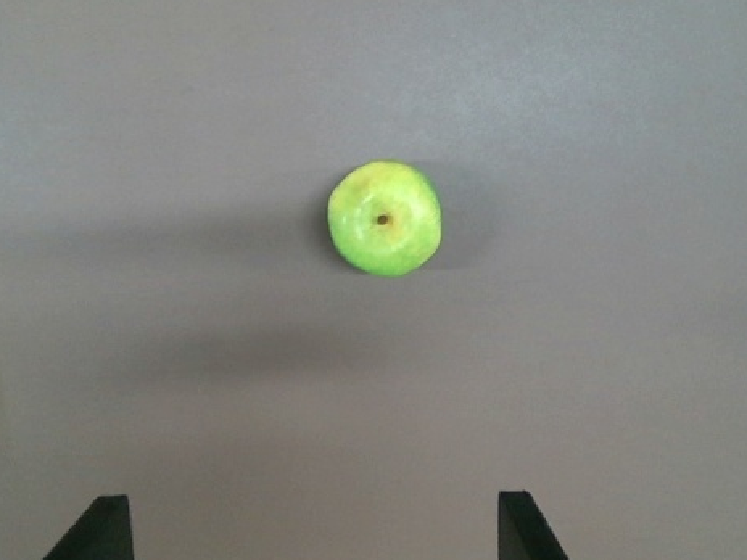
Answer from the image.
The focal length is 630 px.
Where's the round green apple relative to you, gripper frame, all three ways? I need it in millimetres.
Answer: right: 30; up: 75; forward: 249
